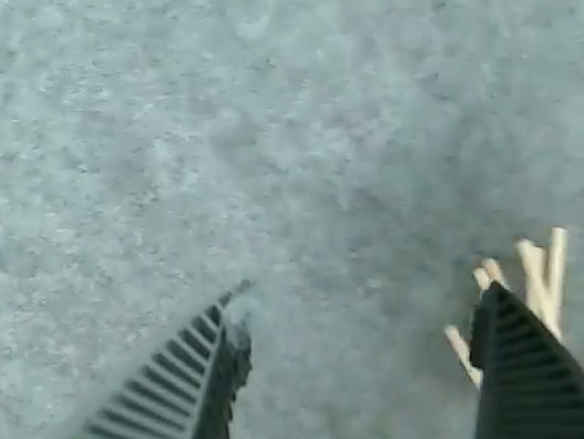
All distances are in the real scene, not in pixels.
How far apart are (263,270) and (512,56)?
0.464ft

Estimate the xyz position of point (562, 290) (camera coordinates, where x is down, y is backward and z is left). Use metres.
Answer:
(0.033, -0.276, -0.128)

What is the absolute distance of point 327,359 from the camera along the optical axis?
26.0 centimetres

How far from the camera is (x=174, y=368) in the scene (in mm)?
99

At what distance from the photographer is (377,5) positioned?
23.4 centimetres

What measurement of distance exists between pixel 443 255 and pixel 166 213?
0.123m

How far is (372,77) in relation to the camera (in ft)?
0.787

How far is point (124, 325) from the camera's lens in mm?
240

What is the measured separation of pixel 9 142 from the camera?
0.218 metres

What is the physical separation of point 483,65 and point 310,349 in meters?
0.144

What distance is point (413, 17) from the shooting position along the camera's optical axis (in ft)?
0.781

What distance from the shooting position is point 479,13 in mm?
243

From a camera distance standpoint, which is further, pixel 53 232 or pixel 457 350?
pixel 457 350

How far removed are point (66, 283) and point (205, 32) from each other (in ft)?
0.370

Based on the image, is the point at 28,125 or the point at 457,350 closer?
the point at 28,125

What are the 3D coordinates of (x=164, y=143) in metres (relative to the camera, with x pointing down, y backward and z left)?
(-0.030, -0.228, 0.050)

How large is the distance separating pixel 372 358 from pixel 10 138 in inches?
6.92

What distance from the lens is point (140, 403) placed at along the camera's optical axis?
0.091 m

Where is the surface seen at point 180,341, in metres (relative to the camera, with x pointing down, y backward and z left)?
(0.022, -0.104, 0.020)

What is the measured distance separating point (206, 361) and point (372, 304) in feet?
0.543

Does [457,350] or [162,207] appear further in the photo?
[457,350]
